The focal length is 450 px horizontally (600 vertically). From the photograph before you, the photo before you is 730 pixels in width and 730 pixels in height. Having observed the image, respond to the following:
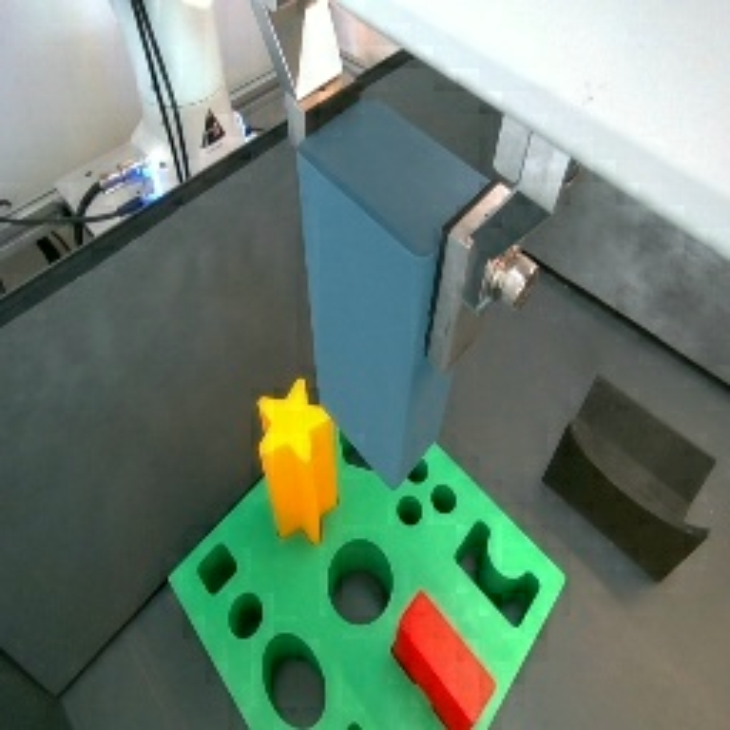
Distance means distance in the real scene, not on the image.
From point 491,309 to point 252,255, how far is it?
1.018 feet

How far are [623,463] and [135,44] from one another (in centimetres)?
64.2

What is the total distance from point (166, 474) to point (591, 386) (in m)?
0.439

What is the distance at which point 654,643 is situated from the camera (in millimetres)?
380

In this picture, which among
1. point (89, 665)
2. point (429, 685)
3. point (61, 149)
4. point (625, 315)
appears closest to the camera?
point (429, 685)

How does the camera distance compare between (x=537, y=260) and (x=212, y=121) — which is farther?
(x=537, y=260)

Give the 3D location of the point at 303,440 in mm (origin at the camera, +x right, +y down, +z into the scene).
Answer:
(-36, 37, 303)

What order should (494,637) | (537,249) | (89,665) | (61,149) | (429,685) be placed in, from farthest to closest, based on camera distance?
(61,149) > (537,249) > (89,665) > (494,637) > (429,685)

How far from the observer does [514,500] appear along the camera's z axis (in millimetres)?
447

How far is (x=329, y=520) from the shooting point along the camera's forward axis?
383 millimetres

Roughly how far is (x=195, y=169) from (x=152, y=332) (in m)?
0.238

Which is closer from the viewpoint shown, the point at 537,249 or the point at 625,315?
the point at 625,315

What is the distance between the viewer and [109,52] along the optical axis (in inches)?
31.61

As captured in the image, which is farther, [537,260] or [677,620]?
[537,260]

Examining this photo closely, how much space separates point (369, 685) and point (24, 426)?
0.304 m

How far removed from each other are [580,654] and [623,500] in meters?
0.107

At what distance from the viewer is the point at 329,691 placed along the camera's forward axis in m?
0.319

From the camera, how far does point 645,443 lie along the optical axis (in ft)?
1.494

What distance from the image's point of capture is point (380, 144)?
137mm

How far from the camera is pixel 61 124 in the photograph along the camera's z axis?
0.792 metres

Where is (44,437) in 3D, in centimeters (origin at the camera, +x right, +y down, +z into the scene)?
(-25.0, 4.2, 35.4)

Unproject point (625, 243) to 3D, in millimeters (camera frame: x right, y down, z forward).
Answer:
(343, -119, 563)

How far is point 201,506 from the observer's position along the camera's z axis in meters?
0.424
